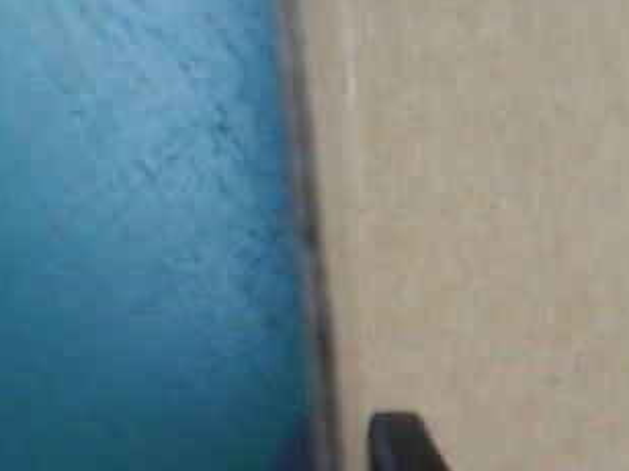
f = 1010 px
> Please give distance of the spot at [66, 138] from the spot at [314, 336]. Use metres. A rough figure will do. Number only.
0.10
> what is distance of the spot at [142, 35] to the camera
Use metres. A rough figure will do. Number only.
0.33
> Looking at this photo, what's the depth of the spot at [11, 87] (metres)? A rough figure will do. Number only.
0.33
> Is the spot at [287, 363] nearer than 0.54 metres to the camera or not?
yes
